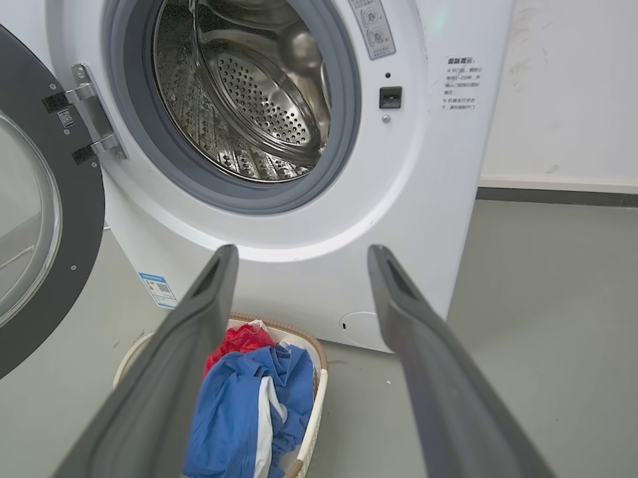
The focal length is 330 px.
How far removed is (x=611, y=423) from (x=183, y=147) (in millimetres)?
813

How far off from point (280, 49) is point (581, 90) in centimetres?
70.4

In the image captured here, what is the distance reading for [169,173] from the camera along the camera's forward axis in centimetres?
49.4

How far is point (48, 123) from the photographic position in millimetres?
393

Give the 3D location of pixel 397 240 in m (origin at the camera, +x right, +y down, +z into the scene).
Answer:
(0.101, 0.002, 0.439)

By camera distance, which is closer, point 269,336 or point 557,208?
point 269,336

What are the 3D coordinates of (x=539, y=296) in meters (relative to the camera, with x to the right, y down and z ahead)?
(0.471, 0.123, 0.726)

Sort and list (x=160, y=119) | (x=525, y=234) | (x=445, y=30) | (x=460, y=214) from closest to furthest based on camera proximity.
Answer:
1. (x=445, y=30)
2. (x=460, y=214)
3. (x=160, y=119)
4. (x=525, y=234)

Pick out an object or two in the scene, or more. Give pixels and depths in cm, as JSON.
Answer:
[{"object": "door", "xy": [80, 219], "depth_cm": 45.7}, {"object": "wall", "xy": [604, 100], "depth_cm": 78.3}]

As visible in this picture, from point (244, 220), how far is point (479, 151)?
1.090 ft

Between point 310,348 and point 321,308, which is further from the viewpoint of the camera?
point 321,308

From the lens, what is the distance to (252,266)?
551 millimetres

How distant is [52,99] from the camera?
390mm

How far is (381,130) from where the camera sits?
1.219ft

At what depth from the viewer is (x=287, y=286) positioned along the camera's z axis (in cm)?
56.1

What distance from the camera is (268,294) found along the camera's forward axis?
59.2cm

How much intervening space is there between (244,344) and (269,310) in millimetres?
93

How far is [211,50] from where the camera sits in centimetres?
72.7
